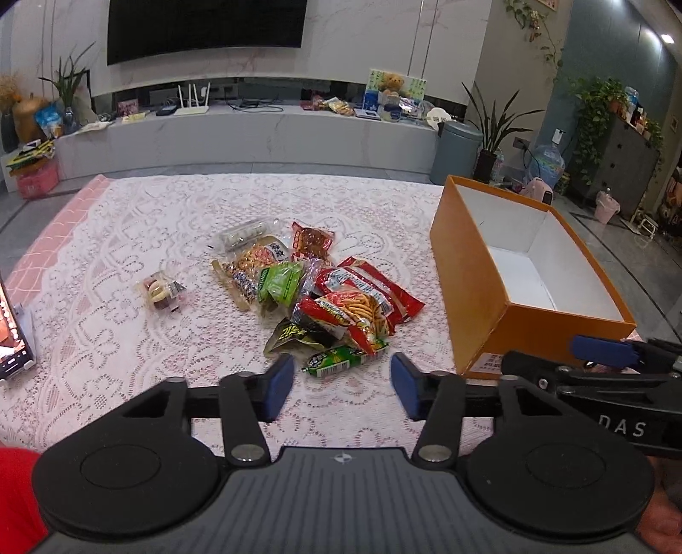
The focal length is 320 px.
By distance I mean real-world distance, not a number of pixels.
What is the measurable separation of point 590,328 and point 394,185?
51.0cm

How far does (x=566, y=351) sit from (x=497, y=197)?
28.3 cm

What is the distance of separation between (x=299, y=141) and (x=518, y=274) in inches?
58.18

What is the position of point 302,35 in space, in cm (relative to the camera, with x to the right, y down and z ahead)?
(-21.2, -136.2, 132.5)

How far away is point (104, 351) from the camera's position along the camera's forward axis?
269 millimetres

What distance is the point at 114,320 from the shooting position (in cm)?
30.2

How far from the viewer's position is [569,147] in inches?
79.41

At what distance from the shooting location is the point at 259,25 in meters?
1.24

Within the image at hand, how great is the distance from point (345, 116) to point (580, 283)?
1566 millimetres

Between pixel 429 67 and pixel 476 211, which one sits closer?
pixel 476 211

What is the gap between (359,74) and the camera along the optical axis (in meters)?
1.61

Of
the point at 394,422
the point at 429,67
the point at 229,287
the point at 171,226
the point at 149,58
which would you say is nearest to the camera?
the point at 394,422

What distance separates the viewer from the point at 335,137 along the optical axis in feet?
5.39

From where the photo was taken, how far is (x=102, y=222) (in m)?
0.44

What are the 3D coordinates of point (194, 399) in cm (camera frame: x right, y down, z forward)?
(-4.5, 3.5, 8.5)

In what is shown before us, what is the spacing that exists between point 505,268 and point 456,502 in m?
0.52

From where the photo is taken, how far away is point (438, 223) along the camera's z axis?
1.556 feet

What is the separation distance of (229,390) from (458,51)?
2.25 meters

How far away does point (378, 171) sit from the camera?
1781mm

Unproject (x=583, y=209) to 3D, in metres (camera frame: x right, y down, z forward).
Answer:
(2.088, -0.660, 2.101)

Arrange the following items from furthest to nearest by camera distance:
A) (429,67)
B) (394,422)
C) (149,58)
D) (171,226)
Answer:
1. (429,67)
2. (149,58)
3. (171,226)
4. (394,422)

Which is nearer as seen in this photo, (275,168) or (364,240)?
(364,240)

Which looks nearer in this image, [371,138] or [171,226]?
[171,226]
